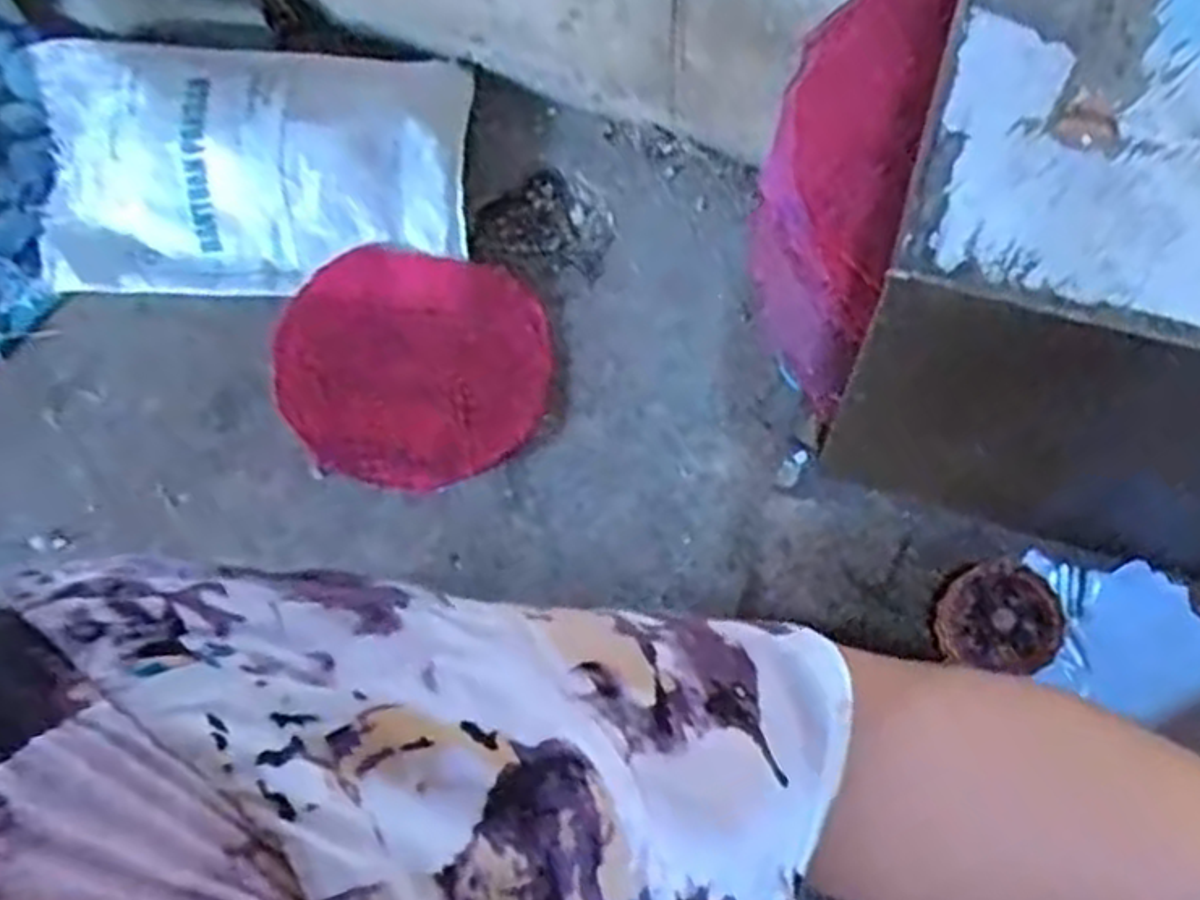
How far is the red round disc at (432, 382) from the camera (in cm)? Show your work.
Opposite edges: (272, 368), (556, 368)
Real size ≈ 38.7 cm
Size in pixels = 556 − 272 = 284 px
Focal length ≈ 1100 px
Depth = focal length × real size / size in pixels = 1100 × 38.7 / 284 = 149.9 cm
